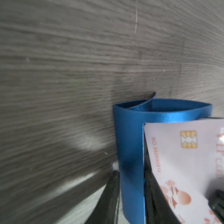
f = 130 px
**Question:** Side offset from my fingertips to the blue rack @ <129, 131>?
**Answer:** Best guess: 0.001m right.

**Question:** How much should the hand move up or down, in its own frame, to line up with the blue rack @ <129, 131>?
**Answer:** Around 0.041m up, I think.

